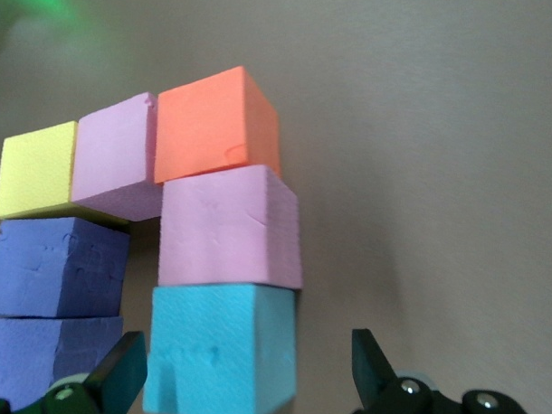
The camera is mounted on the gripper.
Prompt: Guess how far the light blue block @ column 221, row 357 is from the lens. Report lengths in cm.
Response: approximately 15.6 centimeters

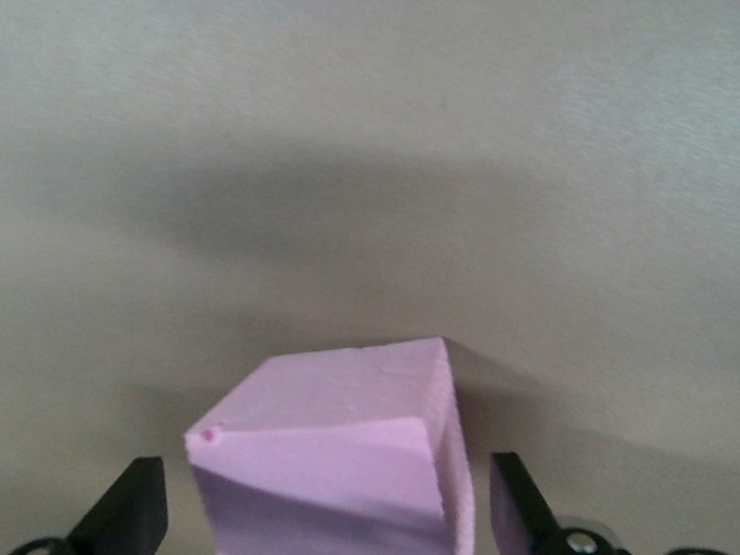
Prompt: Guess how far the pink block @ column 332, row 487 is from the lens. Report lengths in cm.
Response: approximately 12.7 centimeters

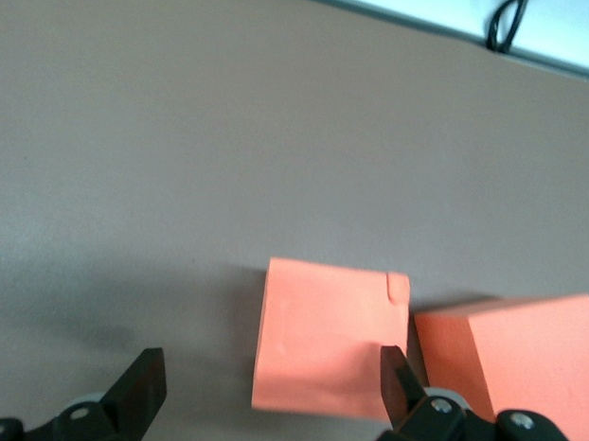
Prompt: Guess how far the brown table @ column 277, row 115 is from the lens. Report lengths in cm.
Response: approximately 23.8 centimeters

